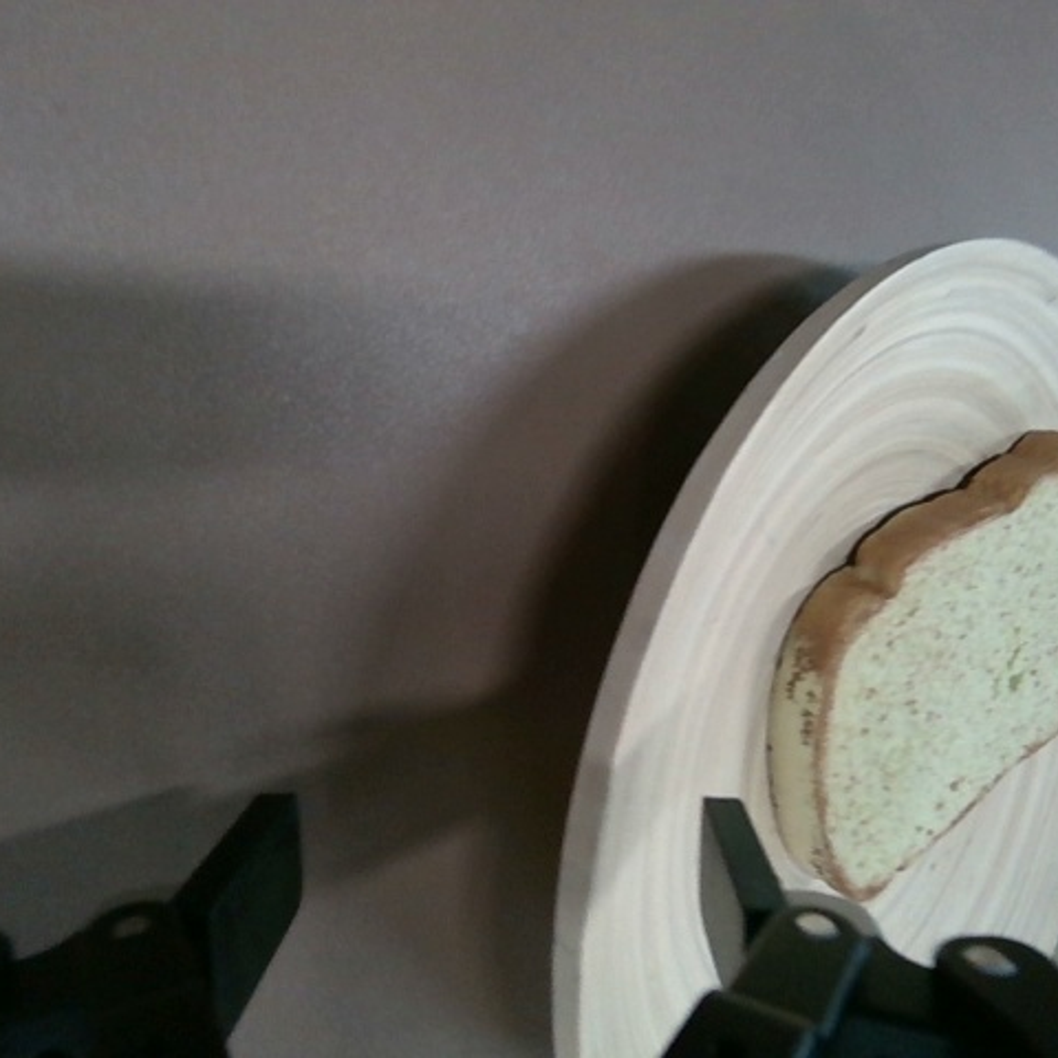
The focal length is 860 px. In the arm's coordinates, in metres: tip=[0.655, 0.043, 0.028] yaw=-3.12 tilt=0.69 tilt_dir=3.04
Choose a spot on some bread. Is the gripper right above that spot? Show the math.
Bread: at (931, 664)
Spot straight below the gripper: (414, 803)
Gap right in the image ≈ 0.154 m
Gap up in the image ≈ 0.008 m
Image right, in the arm's axes = (cos(yaw), sin(yaw)) = (cos(-3.12), sin(-3.12)) = (-1.000, -0.022)
Image up, in the arm's axes = (-sin(yaw), cos(yaw)) = (0.022, -1.000)
Move = gap right * image right + gap up * image up = 0.154 * (-1.000, -0.022) + 0.008 * (0.022, -1.000) = (-0.154, -0.011) m
Target = tip + move = (0.655, 0.043) + (-0.154, -0.011) = (0.501, 0.032) m
Distance to move = sqrt((-0.154)^2 + (-0.011)^2) = 0.154 m
Lined up (within 0.02 m)? 0.154 >= 0.02, so no
